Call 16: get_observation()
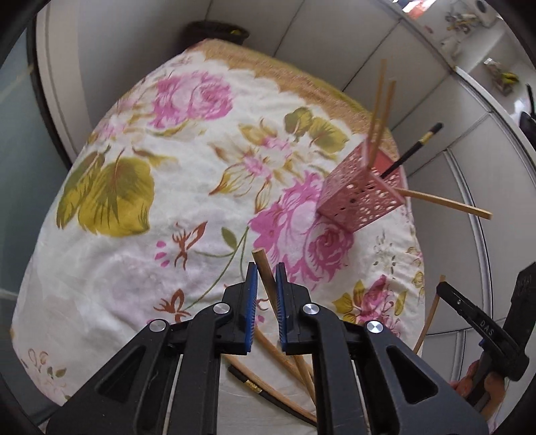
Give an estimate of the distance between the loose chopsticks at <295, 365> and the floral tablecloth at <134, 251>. 8 inches
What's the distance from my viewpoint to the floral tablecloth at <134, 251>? 7 inches
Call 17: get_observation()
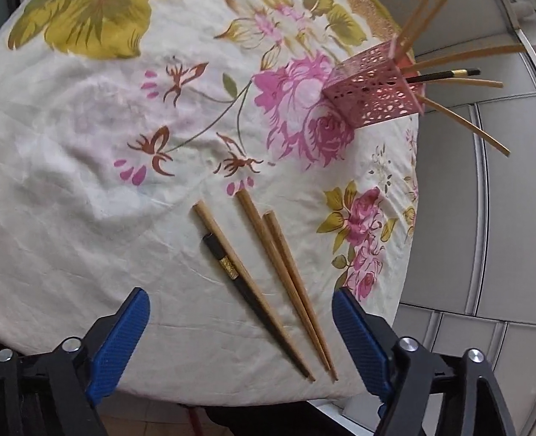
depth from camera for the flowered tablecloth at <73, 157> 5 inches
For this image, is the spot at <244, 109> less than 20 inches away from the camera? Yes
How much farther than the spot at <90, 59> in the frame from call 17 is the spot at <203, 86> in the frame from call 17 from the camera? 2 inches
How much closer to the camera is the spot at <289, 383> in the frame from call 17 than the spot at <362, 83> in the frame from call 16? 23 inches
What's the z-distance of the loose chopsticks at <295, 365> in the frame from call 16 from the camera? 7 inches
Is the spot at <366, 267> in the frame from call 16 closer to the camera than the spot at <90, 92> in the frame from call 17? No
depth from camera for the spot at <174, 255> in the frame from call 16 7 inches
